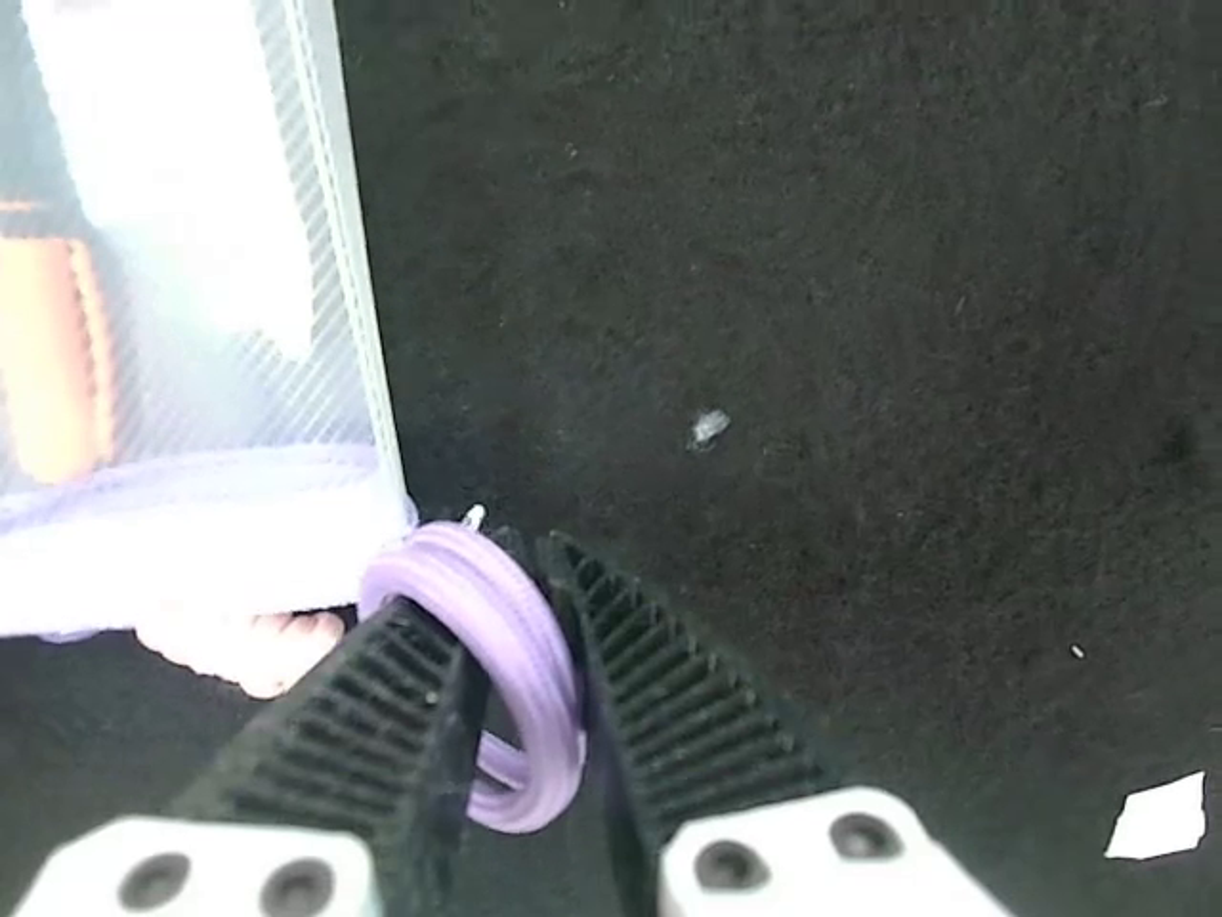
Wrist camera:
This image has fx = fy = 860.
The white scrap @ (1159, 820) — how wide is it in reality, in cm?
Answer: 2.4
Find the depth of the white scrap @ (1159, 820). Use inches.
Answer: 8.5
